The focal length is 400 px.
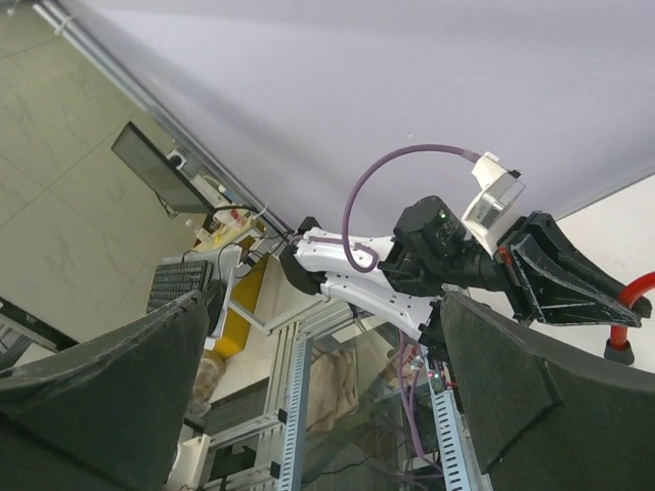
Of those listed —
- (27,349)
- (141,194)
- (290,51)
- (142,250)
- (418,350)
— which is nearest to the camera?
(290,51)

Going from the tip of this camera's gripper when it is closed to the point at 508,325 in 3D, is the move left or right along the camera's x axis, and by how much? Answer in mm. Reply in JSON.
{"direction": "right", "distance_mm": 48}

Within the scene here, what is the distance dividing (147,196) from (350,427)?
2886 millimetres

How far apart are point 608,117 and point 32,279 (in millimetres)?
2749

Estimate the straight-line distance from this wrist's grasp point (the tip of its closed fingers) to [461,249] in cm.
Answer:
34.7

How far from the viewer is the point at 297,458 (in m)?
0.863

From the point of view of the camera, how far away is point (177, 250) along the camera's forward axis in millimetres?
3309

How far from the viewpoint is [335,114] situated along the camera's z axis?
2.570 ft

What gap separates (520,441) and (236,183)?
85.1 centimetres

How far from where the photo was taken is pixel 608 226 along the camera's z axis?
735 mm

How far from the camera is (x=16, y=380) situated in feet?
0.204

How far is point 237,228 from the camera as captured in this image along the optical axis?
2.165m

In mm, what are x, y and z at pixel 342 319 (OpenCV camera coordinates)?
(35, 192, 1072)

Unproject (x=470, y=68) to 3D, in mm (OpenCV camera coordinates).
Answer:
(256, -327, 717)

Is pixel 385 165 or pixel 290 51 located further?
pixel 385 165

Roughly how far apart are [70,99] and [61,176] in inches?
29.74

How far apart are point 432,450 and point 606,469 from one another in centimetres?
71.1

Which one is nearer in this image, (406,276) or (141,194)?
(406,276)

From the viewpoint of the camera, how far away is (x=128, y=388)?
0.088 m

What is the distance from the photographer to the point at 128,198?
3.103m

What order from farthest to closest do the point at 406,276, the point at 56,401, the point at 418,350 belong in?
the point at 418,350
the point at 406,276
the point at 56,401

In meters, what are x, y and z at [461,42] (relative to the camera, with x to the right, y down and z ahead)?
(0.231, -0.360, 0.691)

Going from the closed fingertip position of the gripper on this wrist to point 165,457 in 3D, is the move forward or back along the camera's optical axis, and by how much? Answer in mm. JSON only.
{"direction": "back", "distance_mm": 41}

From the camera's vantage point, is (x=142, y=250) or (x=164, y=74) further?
(x=142, y=250)

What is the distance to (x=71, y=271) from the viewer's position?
248.4 cm

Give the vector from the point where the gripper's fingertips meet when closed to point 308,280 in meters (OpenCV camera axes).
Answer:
(-0.035, 0.040, 0.554)
